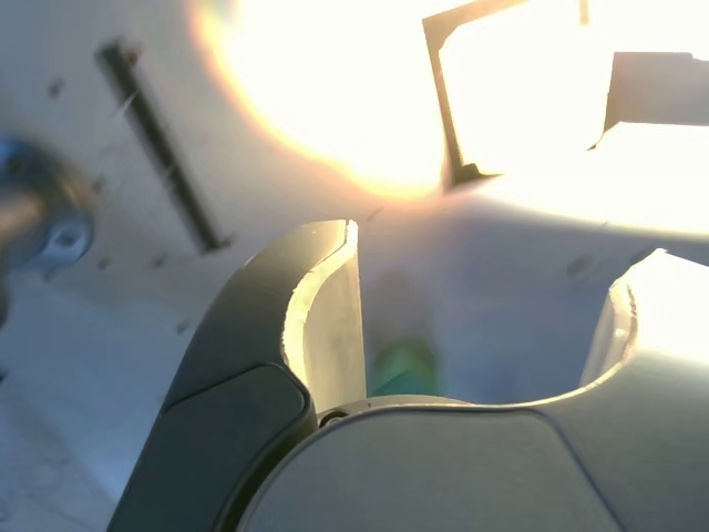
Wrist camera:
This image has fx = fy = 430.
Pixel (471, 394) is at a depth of 36.9 centimeters.
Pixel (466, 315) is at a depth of 33.0 centimeters.
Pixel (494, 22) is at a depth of 23.4 centimeters.
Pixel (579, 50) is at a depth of 23.5 centimeters.
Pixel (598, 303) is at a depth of 31.1 centimeters.
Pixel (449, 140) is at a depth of 26.8 centimeters.
